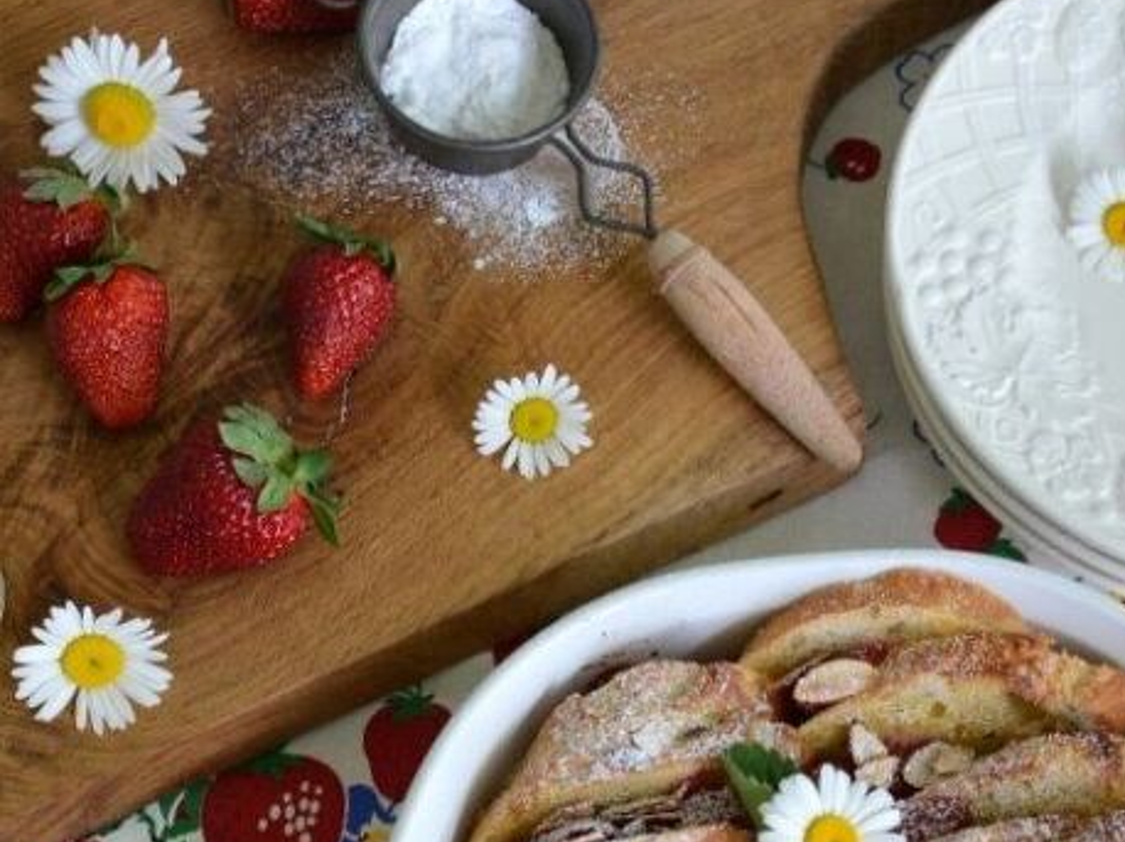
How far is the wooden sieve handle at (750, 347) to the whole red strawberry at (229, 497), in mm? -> 131mm.
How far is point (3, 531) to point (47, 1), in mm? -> 147mm.
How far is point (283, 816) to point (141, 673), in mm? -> 49mm.
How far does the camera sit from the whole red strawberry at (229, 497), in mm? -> 731mm.
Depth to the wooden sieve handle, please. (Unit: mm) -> 758mm.
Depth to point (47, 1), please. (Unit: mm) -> 803mm.
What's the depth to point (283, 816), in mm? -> 763mm.
